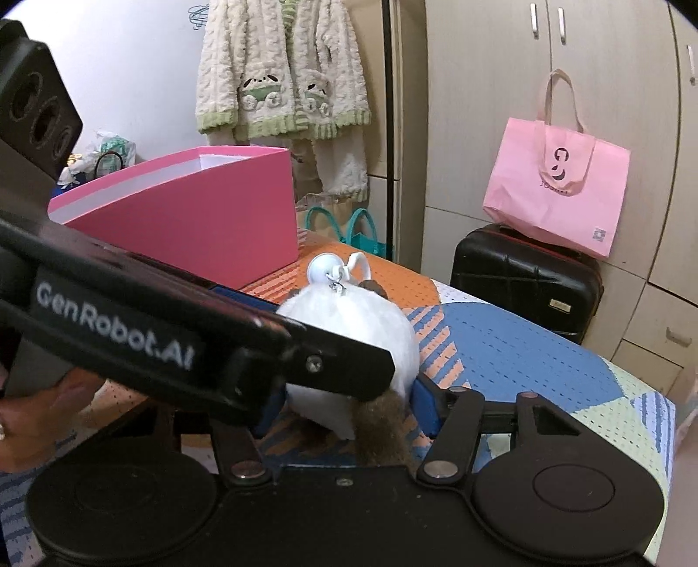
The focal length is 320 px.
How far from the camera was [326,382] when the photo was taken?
0.293 feet

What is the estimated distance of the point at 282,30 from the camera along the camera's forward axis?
2.293ft

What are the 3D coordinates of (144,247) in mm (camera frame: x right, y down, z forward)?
(-135, -38, 190)

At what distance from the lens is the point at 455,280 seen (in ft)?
2.42

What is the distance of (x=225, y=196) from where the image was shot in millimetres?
225

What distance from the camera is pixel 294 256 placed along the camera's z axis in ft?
1.01

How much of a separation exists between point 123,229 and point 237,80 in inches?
31.74

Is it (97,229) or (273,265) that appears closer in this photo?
(97,229)

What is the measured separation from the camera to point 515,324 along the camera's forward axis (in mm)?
222

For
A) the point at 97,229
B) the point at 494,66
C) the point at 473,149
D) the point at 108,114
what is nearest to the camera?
the point at 97,229

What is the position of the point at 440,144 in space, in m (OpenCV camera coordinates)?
(0.273, -0.448, 0.808)

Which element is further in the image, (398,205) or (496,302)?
(398,205)

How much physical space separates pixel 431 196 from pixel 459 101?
0.30m

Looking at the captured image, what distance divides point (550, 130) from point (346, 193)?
30.13 inches

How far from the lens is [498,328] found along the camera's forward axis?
21.9 cm

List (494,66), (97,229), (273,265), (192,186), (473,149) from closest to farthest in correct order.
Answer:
(97,229) < (192,186) < (273,265) < (494,66) < (473,149)

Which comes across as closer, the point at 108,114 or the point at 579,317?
the point at 579,317

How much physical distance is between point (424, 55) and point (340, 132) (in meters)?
0.44

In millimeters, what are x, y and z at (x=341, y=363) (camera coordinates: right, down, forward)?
(-1, 17, 91)

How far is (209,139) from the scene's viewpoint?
822 mm

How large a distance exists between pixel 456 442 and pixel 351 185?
1180 mm

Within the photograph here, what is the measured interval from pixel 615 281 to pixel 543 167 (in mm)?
365

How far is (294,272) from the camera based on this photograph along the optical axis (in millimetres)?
294
